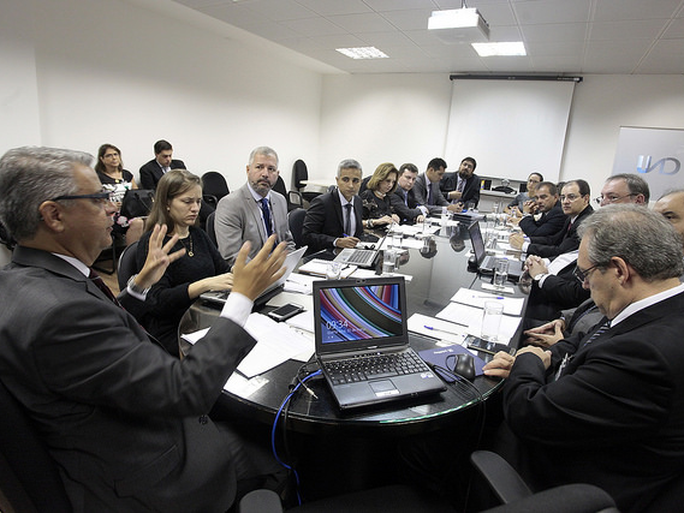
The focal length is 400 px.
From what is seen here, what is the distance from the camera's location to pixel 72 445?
33.7 inches

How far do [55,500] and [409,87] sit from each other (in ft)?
26.3

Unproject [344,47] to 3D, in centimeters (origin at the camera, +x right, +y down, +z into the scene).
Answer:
(4, -309, 593)

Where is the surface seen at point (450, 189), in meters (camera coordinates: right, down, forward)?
(1.84, -1.14, 6.75)

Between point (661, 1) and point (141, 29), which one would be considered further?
point (141, 29)

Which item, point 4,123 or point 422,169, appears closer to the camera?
point 4,123

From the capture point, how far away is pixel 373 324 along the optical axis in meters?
1.30

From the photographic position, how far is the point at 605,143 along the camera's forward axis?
21.5 ft

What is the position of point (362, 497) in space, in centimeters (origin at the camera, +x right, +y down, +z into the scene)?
(6, 66, 109)

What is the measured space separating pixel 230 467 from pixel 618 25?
203 inches

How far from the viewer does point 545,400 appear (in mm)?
1021

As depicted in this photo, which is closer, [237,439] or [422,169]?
[237,439]

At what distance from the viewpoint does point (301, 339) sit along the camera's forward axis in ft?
4.66

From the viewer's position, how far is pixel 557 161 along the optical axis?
6.77m

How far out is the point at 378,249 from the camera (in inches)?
112

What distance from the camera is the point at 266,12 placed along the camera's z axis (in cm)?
453

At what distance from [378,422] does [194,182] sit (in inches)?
60.1

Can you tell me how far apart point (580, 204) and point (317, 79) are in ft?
22.0

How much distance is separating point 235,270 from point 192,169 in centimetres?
554

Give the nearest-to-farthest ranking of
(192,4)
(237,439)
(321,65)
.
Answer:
(237,439)
(192,4)
(321,65)

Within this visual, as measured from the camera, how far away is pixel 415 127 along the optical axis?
25.7 ft

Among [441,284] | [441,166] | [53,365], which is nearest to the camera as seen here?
[53,365]

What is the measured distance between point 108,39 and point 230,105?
202cm
